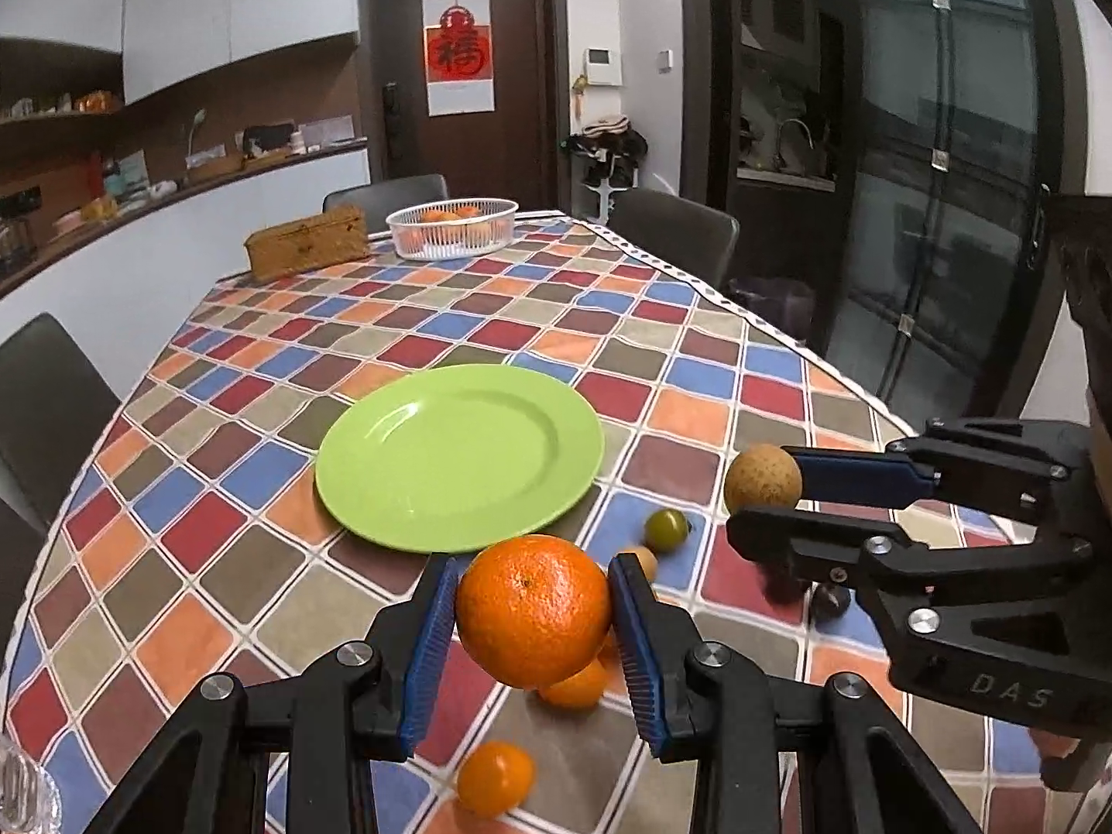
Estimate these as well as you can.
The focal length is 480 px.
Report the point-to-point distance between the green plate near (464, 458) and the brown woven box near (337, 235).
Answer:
28.1 in.
